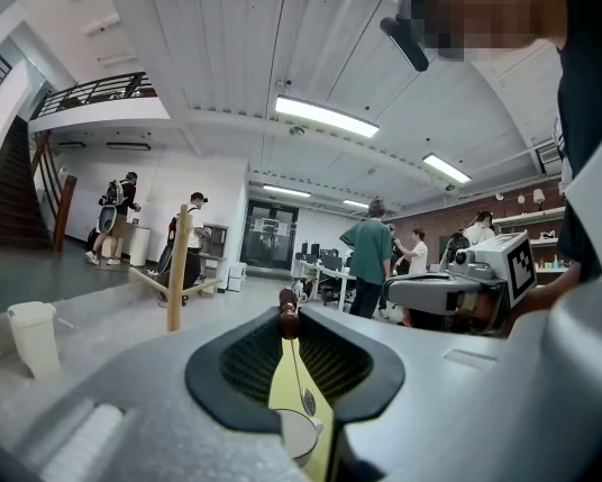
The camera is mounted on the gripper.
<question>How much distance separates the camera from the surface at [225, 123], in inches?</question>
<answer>Looks like 84.1 in.</answer>
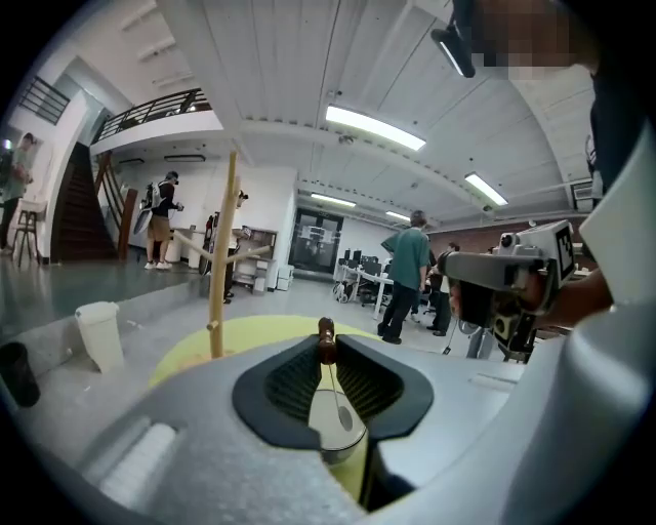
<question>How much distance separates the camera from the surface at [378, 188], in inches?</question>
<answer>Looks like 153.8 in.</answer>
